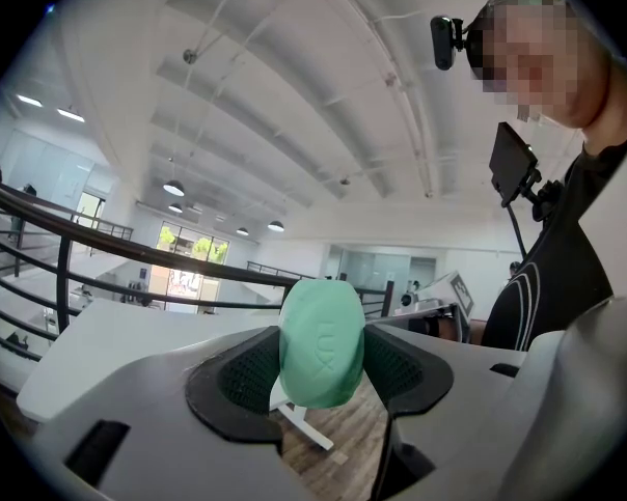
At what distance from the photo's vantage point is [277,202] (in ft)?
18.663

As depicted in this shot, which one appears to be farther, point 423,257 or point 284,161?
point 423,257

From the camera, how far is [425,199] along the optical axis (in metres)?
3.163

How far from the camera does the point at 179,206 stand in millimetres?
4298

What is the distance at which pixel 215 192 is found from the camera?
16.955 ft

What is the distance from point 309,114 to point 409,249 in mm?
4564

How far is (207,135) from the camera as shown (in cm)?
278.2

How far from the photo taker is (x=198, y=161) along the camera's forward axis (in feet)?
11.729

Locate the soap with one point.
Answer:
(322, 342)

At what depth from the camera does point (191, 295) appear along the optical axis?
554.4cm

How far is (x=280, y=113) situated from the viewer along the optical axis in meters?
2.200

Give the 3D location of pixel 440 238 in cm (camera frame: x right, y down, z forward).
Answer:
(270.7, -26.7, 279.2)

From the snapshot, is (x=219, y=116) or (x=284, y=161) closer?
(x=219, y=116)

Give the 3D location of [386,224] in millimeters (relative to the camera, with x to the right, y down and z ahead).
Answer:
(1847, -659, 3719)

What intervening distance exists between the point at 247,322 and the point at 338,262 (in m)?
5.452

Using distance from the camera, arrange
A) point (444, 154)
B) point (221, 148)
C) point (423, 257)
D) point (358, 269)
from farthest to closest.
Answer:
point (358, 269) > point (423, 257) > point (221, 148) > point (444, 154)

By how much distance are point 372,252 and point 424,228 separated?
8.316ft

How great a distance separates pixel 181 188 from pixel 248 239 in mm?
4425
